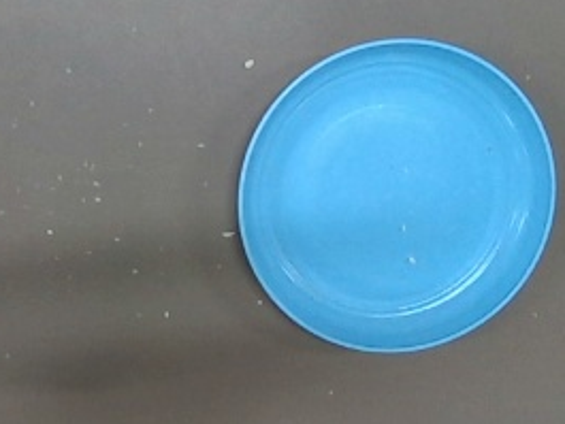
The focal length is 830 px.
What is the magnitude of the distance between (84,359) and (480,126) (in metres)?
0.300

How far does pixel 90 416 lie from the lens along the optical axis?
55.5 centimetres

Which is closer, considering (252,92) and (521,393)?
(252,92)

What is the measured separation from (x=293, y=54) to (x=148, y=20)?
94 millimetres

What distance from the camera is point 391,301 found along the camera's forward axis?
1.847 ft

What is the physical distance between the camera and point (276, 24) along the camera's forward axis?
52.9 cm

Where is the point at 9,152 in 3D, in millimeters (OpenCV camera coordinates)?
(-177, -39, 518)

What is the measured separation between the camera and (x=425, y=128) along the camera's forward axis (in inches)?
21.55

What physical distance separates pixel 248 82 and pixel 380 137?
91 millimetres

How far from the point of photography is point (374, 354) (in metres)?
0.575

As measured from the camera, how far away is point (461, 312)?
562mm

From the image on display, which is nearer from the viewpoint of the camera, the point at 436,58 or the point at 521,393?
the point at 436,58

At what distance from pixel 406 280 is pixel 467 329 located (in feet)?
0.161

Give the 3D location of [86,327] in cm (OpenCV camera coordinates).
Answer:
(-13.2, 7.8, 54.4)

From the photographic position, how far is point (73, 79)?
0.516 metres

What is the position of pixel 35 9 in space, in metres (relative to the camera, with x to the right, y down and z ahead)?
(-0.155, -0.128, 0.506)

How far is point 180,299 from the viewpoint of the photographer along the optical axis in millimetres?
550

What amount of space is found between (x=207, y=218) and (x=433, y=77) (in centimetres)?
16.7

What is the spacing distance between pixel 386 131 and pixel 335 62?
56mm

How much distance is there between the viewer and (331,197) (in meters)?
0.546
